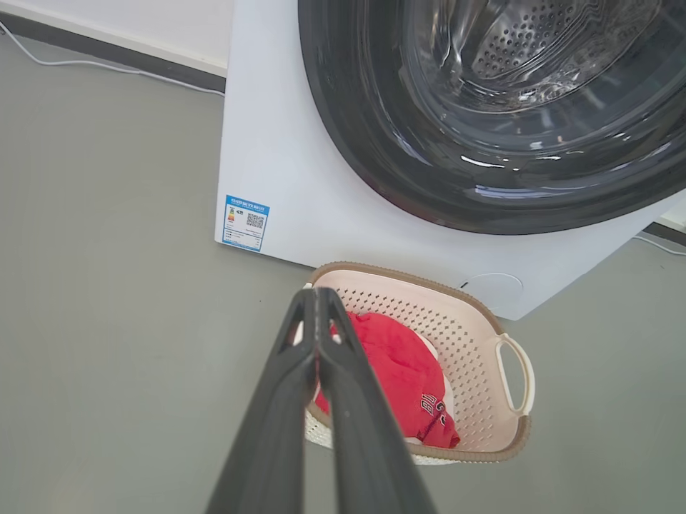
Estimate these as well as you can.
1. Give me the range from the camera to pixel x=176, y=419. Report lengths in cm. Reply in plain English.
Approximately 44.1 cm.
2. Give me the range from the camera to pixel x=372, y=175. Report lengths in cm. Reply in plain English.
Approximately 44.2 cm.
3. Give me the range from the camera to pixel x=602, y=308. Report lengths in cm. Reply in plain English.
Approximately 85.9 cm.
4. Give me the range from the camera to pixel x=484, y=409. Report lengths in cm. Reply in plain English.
Approximately 49.2 cm.
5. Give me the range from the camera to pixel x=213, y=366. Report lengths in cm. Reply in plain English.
Approximately 49.6 cm.
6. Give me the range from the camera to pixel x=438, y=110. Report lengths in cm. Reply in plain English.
Approximately 40.4 cm.
